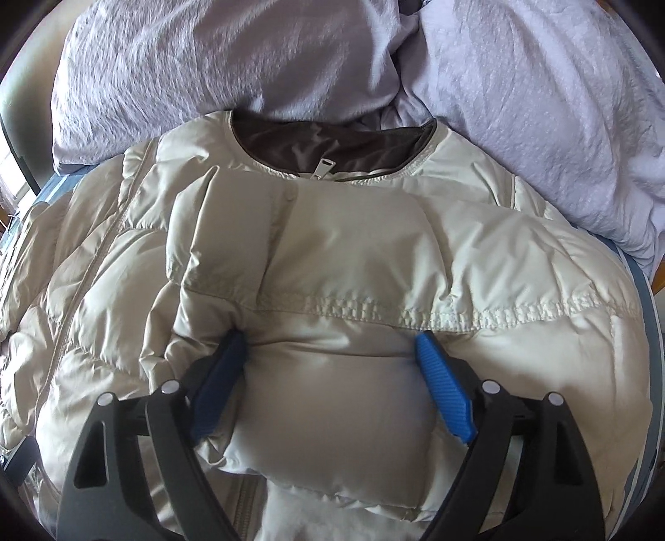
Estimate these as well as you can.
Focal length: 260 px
How far does the camera sit from the surface at 434,106? Tell me briefly. Roughly 19.5 cm from the viewpoint.
Estimate how far from the lens the surface at 434,67 is. Tell me briefly. It's 16.3 cm away.
Tell me which of the surface at 416,338 and the surface at 180,151 is more distant from the lens. Tell me briefly. It's the surface at 180,151.
